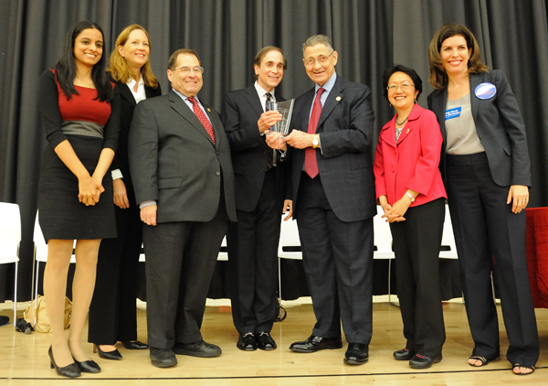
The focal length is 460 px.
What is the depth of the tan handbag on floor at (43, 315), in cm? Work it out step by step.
Endpoints: (23, 313), (71, 313)
Physical size: about 34.1 cm
Size in the image = 71 - 23 = 48 px
Distance = focal length * physical size / size in the image = 460 * 34.1 / 48 = 326.8 cm
